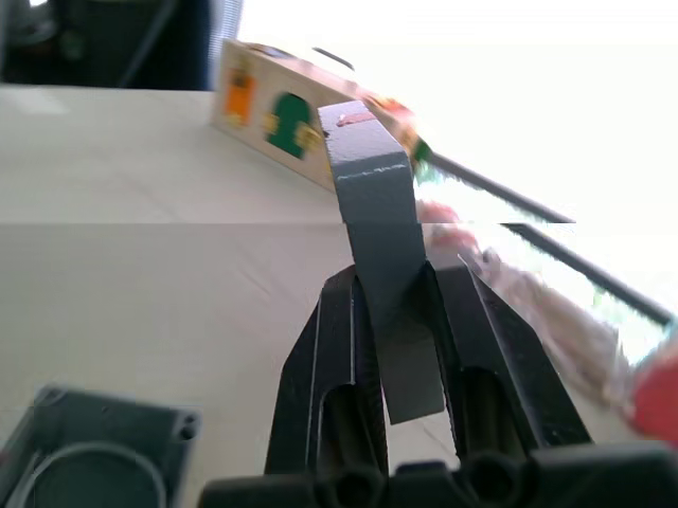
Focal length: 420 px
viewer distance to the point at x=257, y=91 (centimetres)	58.5
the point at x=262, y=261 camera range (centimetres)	38.1
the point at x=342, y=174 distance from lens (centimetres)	8.3
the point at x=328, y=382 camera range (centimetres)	6.4
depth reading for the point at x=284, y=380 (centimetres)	6.6
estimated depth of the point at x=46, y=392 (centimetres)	17.7
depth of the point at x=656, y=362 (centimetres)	39.6
